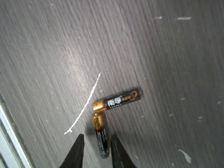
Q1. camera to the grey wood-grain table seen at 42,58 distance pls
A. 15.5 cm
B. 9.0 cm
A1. B

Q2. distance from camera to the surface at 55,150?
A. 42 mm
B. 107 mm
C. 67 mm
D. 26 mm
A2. B

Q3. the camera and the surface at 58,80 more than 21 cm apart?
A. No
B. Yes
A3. A

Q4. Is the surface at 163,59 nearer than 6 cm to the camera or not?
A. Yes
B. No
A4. B

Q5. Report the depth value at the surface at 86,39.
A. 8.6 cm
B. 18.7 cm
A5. A

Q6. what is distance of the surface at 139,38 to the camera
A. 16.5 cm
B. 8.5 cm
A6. B

